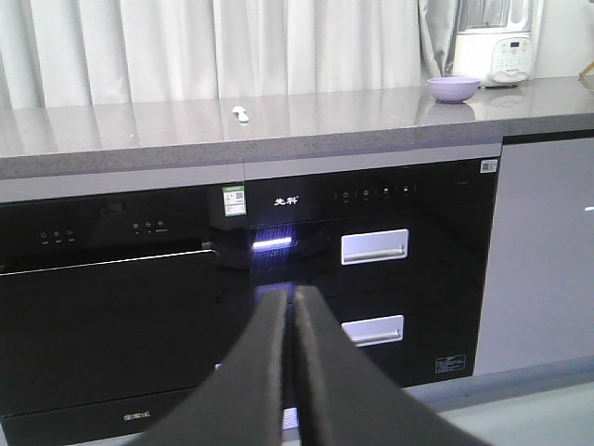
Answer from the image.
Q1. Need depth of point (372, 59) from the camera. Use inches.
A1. Approximately 61.8 inches

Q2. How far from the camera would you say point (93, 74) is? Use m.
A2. Approximately 1.427 meters

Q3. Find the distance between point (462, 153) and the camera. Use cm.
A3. Approximately 104.1 centimeters

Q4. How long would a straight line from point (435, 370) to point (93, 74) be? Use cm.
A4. Approximately 131.5 centimeters

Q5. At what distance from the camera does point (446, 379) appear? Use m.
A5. Approximately 1.282 meters

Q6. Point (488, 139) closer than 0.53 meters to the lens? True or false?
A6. False

